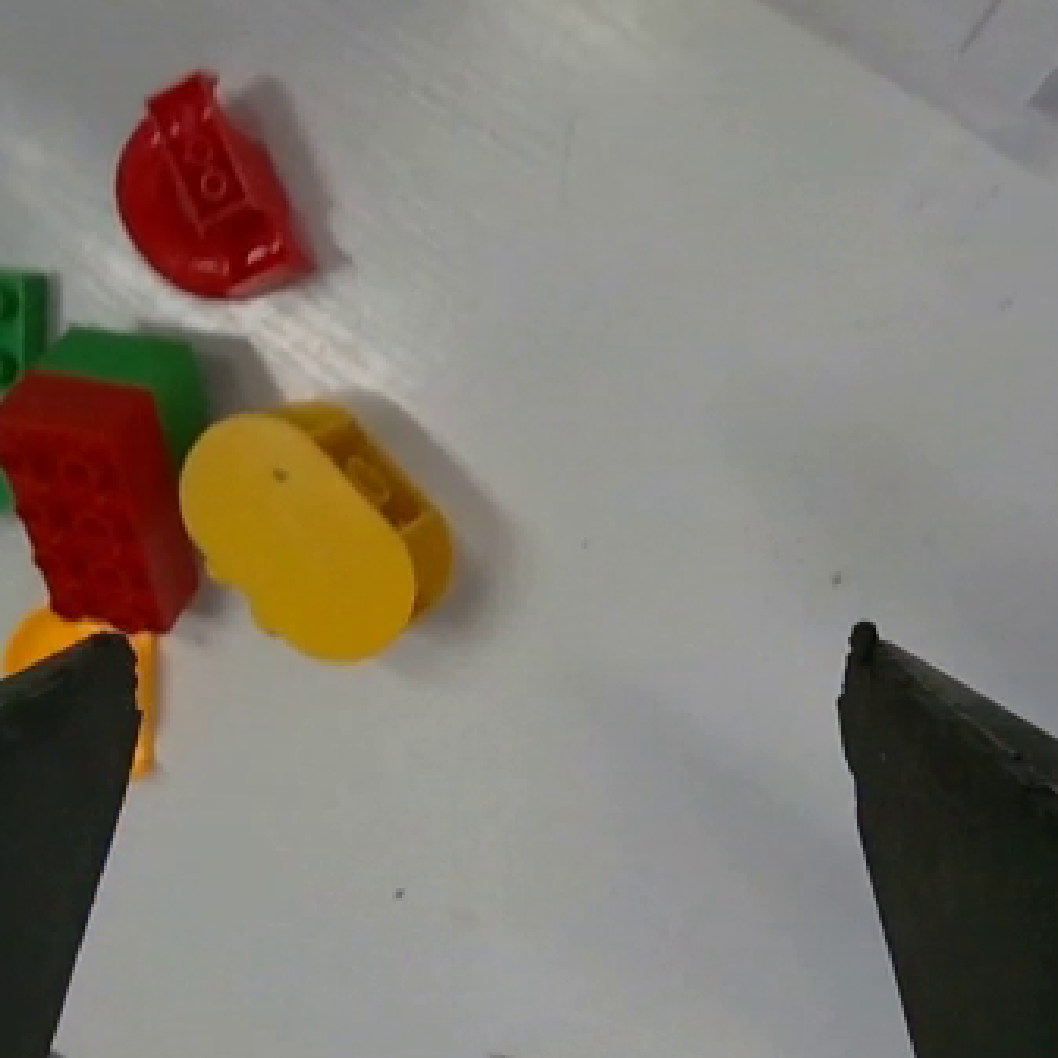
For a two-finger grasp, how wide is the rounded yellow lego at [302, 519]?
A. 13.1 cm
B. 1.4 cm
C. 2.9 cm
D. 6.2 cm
D.

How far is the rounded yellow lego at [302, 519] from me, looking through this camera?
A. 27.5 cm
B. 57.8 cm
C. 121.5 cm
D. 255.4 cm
A.

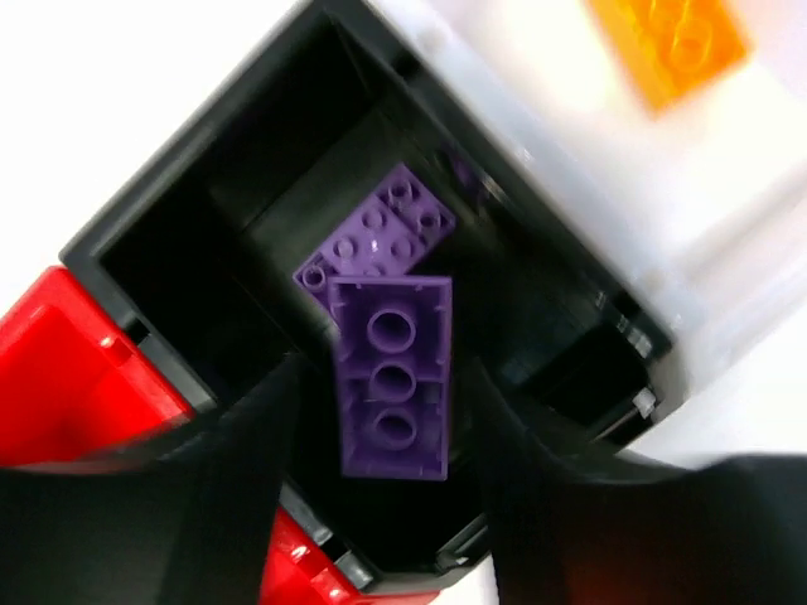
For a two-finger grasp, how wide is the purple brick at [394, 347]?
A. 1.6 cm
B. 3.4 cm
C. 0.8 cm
B.

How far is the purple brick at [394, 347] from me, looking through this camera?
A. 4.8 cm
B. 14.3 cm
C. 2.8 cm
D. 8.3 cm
B.

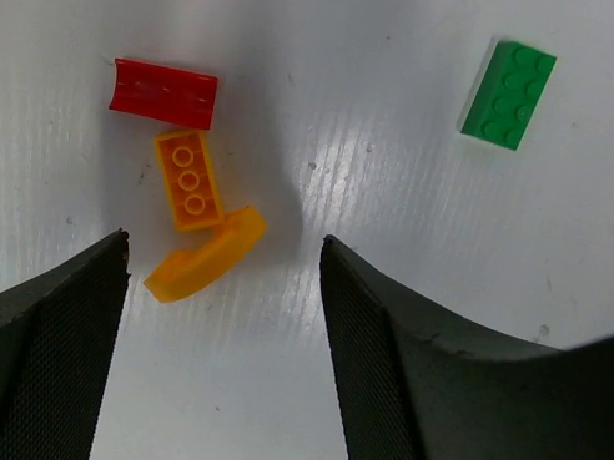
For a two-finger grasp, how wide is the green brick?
1.8 cm.

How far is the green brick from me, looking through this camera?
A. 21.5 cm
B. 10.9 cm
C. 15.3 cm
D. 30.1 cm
C.

